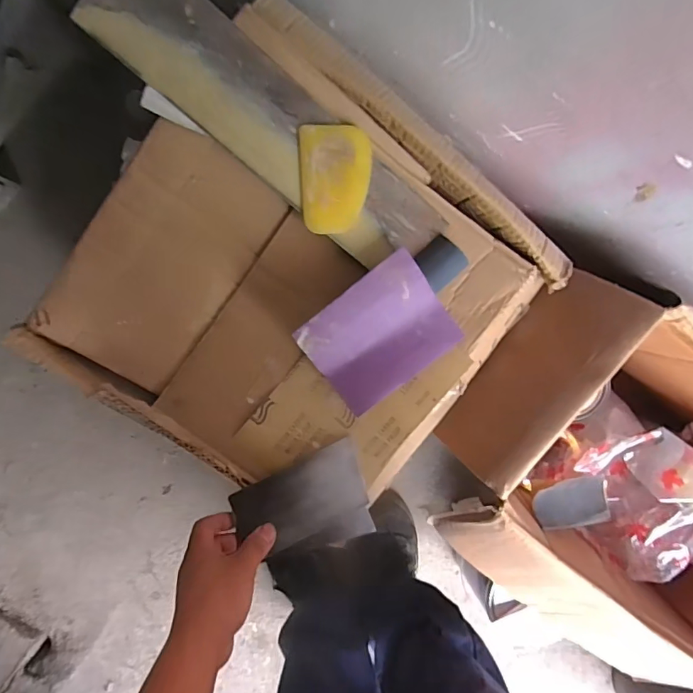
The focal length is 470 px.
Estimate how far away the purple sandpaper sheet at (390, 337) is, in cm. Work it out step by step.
Edges: (321, 374), (466, 259)
Real span ≈ 18.5 cm
Span in the image = √((466 - 321)² + (374 - 259)²) = 185 px
Distance from the camera = focal length × real span / span in the image = 470 × 18.5 / 185 = 47.0 cm
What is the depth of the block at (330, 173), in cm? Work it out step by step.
Edges: (334, 124), (334, 234)
Real span ≈ 10.5 cm
Span in the image = 234 - 124 = 110 px
Distance from the camera = focal length × real span / span in the image = 470 × 10.5 / 110 = 44.9 cm
